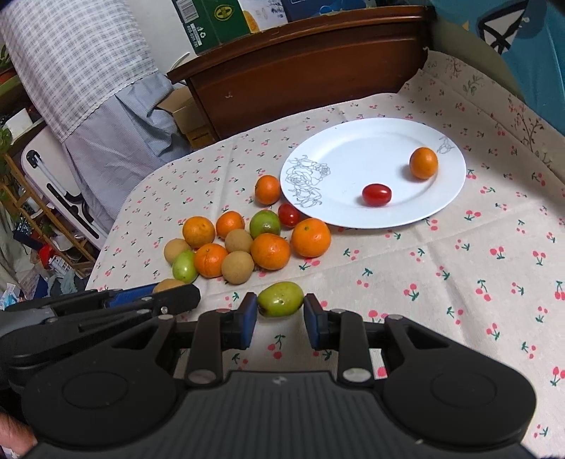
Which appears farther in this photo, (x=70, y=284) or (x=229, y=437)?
(x=70, y=284)

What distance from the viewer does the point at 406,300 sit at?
6.35 inches

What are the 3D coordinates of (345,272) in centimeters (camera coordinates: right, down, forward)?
(5.1, 2.6, 19.5)

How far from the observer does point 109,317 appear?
10.7cm

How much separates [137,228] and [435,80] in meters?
0.505

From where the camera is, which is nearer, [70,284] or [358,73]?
[358,73]

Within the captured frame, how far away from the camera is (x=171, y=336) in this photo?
81 millimetres

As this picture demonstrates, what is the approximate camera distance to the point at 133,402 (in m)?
0.042

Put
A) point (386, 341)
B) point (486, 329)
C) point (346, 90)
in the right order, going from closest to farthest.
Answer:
point (386, 341) < point (486, 329) < point (346, 90)

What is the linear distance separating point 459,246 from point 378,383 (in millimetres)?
168

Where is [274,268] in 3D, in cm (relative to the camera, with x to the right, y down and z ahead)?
(-0.3, 2.5, 21.1)

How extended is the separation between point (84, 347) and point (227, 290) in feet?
0.476

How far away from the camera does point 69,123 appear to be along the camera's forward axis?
48.0 centimetres

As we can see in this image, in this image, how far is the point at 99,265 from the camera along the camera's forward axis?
0.326m

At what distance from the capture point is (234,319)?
0.104 metres

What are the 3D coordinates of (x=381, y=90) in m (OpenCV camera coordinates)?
(0.183, -0.263, 0.390)

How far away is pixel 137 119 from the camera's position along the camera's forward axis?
22.16 inches

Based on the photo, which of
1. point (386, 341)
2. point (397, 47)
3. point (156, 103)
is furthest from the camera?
point (156, 103)

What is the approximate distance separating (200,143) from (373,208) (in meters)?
0.584

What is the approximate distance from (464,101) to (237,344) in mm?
376

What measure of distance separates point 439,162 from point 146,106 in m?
0.659

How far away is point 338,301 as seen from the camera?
180 millimetres

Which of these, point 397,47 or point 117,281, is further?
point 397,47
